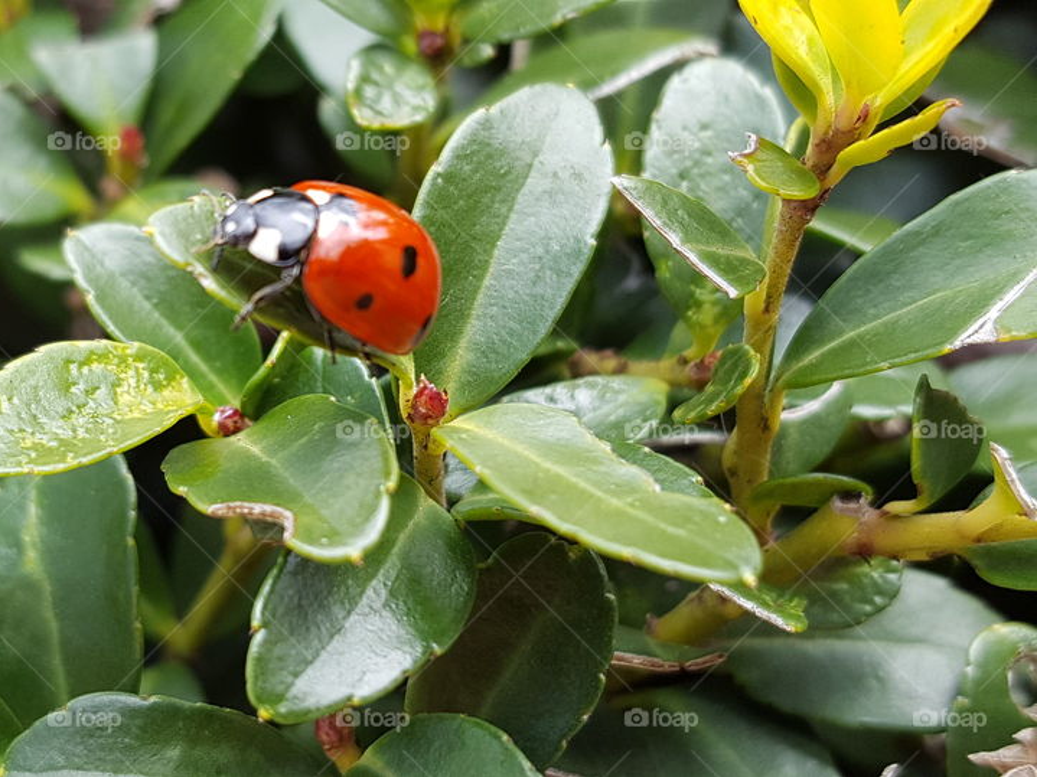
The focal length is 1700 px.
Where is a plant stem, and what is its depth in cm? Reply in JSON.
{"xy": [218, 590], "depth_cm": 6.6}
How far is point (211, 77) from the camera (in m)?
0.073
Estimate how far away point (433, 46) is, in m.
0.069
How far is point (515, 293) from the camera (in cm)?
5.5
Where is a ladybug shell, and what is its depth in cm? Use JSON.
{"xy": [371, 268], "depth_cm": 5.2}
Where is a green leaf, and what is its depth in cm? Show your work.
Position in the image: (509, 232)
Endpoints: (455, 411), (553, 88)
Size in the image = √((553 - 455)² + (411 - 88)²) = 338 px
Actual size ≈ 1.1 cm
Depth = focal length × actual size / size in the image = 1700 × 1.1 / 338 = 5.5 cm
